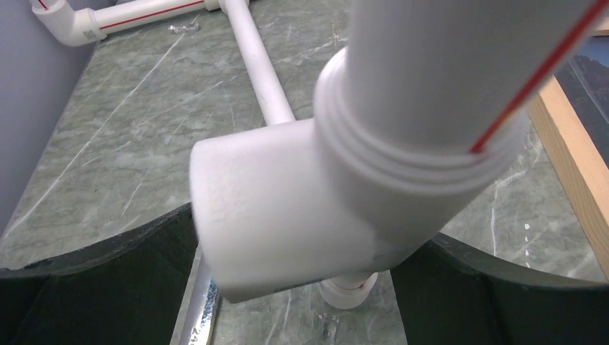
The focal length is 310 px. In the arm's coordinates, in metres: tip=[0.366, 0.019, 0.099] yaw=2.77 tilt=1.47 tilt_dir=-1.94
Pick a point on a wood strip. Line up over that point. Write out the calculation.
Wood strip: at (582, 172)
Going straight down, the gripper lands at: (302, 265)
Offset right in the image ≈ 0.205 m
Offset up in the image ≈ 0.058 m
Image right, in the arm's axes = (cos(yaw), sin(yaw)) = (cos(2.77), sin(2.77)) = (-0.932, 0.363)
Image up, in the arm's axes = (-sin(yaw), cos(yaw)) = (-0.363, -0.932)
Move = offset right × image right + offset up × image up = 0.205 × (-0.932, 0.363) + 0.058 × (-0.363, -0.932) = (-0.212, 0.020) m
Target = tip + move = (0.366, 0.019) + (-0.212, 0.020) = (0.154, 0.039) m
Distance to move = √((-0.212)² + 0.020²) = 0.213 m
Lined up before moving (within 0.02 m)? 0.213 ≥ 0.02, so no
